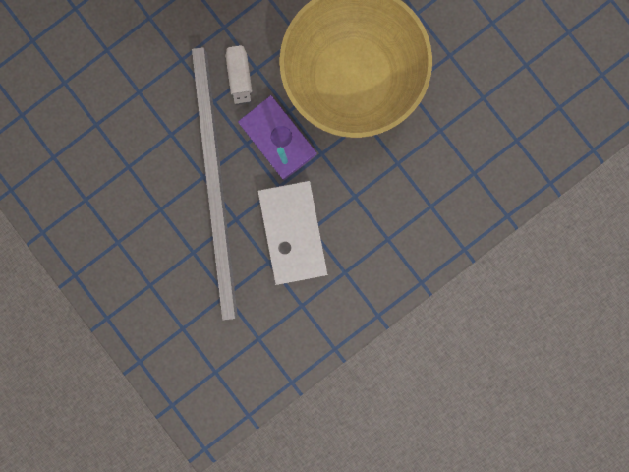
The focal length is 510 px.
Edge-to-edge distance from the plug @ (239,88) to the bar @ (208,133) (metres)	0.016m
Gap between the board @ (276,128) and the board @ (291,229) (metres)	0.006m
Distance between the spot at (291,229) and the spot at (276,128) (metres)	0.088m
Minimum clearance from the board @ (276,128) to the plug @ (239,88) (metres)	0.008m
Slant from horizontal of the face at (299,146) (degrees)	0 degrees
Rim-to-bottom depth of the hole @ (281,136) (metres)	0.005m
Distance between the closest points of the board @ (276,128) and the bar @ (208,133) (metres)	0.020m
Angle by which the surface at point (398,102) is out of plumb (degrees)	42 degrees
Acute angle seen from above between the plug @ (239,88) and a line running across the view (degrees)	82 degrees
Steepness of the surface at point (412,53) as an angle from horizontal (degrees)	54 degrees
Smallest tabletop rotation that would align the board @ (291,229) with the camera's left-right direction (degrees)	79 degrees
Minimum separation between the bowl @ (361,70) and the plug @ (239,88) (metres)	0.037m
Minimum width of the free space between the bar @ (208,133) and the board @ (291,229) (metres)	0.031m
